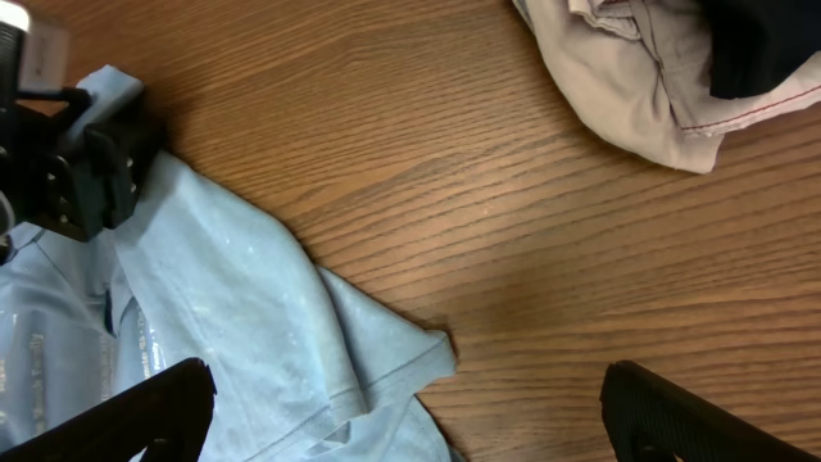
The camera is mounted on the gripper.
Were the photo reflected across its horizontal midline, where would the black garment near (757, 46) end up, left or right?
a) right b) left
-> a
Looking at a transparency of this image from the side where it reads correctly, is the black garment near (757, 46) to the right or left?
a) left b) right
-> b
